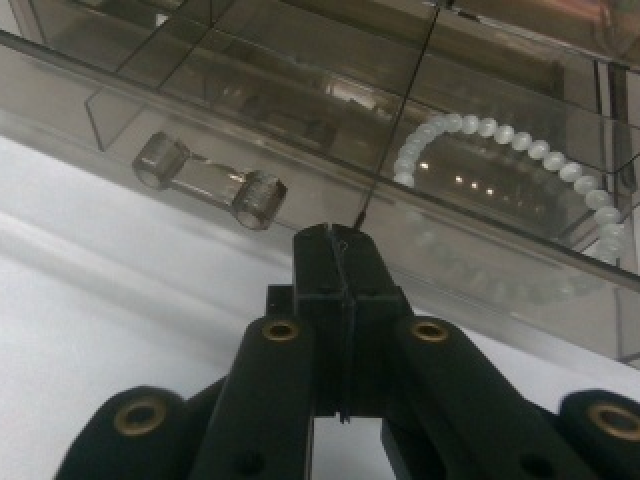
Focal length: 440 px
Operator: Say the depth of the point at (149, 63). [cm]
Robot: About 16.7 cm from the camera.
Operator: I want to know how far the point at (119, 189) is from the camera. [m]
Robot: That's 0.151 m.
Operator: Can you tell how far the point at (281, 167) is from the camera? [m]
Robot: About 0.097 m.
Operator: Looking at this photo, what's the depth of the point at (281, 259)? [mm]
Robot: That's 149 mm.
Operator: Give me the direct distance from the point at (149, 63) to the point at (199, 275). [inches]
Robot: Around 3.6 in, point to point.
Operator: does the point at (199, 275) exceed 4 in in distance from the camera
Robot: yes
